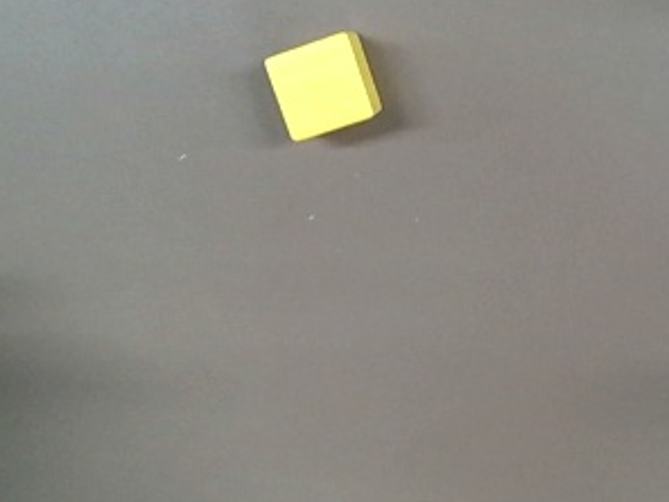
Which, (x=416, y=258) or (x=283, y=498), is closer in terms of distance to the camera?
(x=416, y=258)

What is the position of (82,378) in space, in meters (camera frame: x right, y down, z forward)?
(-0.170, 0.088, 0.616)

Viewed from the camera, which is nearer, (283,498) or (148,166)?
(148,166)

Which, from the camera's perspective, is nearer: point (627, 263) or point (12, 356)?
point (627, 263)

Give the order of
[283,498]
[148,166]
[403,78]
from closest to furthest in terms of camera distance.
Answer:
[403,78] → [148,166] → [283,498]

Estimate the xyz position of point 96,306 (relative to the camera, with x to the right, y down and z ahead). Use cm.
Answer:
(-15.7, 3.7, 60.2)

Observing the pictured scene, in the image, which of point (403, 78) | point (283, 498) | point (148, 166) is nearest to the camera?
point (403, 78)

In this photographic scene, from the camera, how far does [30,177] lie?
58.9 cm

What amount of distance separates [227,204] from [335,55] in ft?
0.427

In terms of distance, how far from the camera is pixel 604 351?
55.2cm

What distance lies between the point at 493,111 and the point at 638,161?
94mm

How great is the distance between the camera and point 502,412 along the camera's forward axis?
573 mm

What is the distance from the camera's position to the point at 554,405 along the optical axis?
1.856ft

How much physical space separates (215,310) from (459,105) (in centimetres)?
20.9

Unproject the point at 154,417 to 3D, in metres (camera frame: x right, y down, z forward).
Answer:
(-0.122, 0.115, 0.614)

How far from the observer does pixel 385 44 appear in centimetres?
53.3

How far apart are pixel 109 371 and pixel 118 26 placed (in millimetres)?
228

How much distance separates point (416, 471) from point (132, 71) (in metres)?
0.320

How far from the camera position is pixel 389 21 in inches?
20.86

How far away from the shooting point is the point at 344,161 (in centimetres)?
55.3

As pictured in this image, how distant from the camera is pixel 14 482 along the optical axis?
2.111 feet

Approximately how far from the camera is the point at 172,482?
2.046 ft

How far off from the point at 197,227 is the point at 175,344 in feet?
0.272
